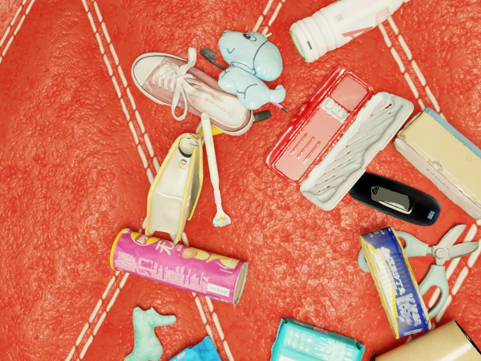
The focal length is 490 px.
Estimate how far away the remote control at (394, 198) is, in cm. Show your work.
Edge pixels: (355, 183), (438, 216)
Actual size across the view ≈ 13.5 cm
Size in the image = √((438 - 355)² + (216 - 183)²) = 89 px
Depth = focal length × actual size / size in the image = 490 × 13.5 / 89 = 74.3 cm
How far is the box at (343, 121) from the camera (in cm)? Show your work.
Edge pixels: (399, 95), (312, 202)
Actual size across the view ≈ 21.0 cm
Size in the image = √((399 - 312)² + (202 - 95)²) = 138 px
Depth = focal length × actual size / size in the image = 490 × 21.0 / 138 = 74.6 cm
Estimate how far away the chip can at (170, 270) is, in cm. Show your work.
Edge pixels: (111, 247), (244, 284)
Actual size across the view ≈ 22.0 cm
Size in the image = √((244 - 111)² + (284 - 247)²) = 138 px
Depth = focal length × actual size / size in the image = 490 × 22.0 / 138 = 78.1 cm
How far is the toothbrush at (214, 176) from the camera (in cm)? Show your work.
Edge pixels: (208, 114), (222, 226)
Actual size across the view ≈ 17.7 cm
Size in the image = √((222 - 208)² + (226 - 114)²) = 113 px
Depth = focal length × actual size / size in the image = 490 × 17.7 / 113 = 76.8 cm
